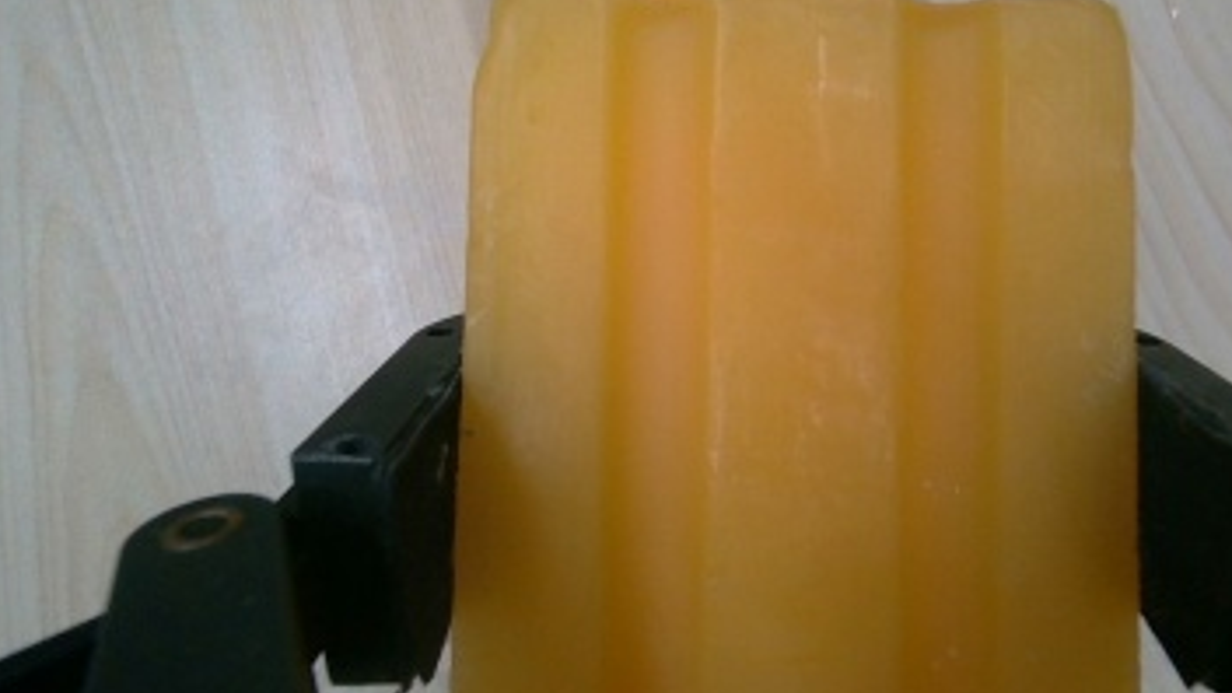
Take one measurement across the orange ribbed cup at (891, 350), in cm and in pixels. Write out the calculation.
Actual size ≈ 6.7 cm
Opposite edges: (463, 350), (1132, 350)
Size in pixels = 1132 − 463 = 669 px
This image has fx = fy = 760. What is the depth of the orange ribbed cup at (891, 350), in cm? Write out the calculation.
Distance = focal length × actual size ÷ size in pixels = 760 × 6.7 ÷ 669 = 7.6 cm
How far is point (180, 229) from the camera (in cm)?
19.2
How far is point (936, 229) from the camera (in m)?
0.075
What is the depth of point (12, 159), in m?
0.193
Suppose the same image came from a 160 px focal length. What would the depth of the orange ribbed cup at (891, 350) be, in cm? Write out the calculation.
Distance = focal length × actual size ÷ size in pixels = 160 × 6.7 ÷ 669 = 1.6 cm
